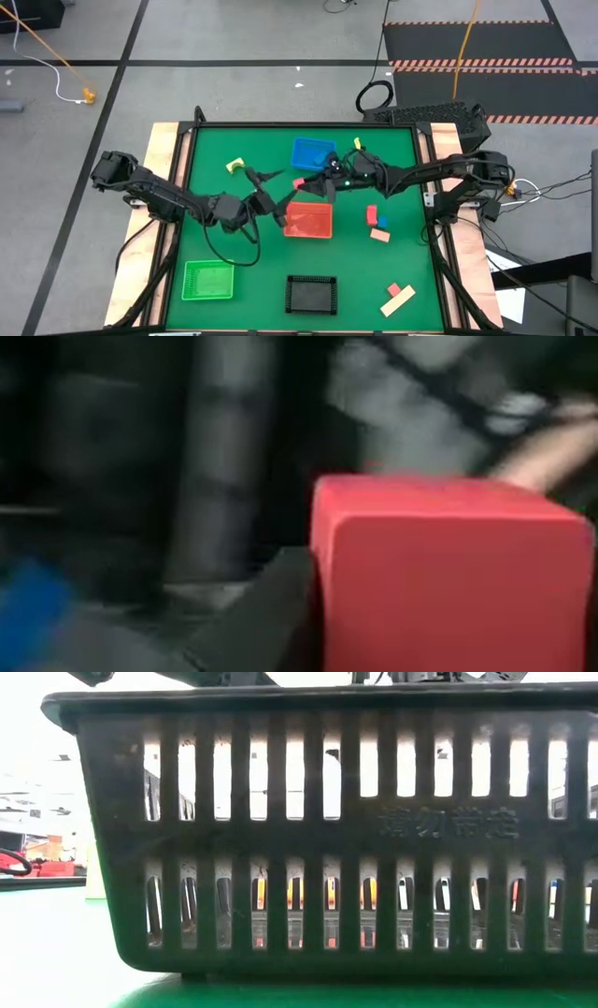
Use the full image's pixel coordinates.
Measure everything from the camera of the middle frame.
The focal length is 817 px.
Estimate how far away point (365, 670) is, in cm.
9.0
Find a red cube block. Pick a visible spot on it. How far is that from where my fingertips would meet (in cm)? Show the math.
Where the fingertips would meet: at (426, 579), depth ≈ 10.9 cm
Red cube block: at (451, 623), depth ≈ 9.0 cm
Ahead = object depth − fingertip depth = 9.0 − 10.9 = -1.9 cm
Right of the fingertips ≈ 0.1 cm
Down from the fingertips ≈ 0.2 cm
Straight-line distance = √(ahead² + right² + down²) = √((-1.9)² + 0.1² + 0.2²) = 1.9 cm
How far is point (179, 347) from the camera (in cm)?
17.9
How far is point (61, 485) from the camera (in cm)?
19.3
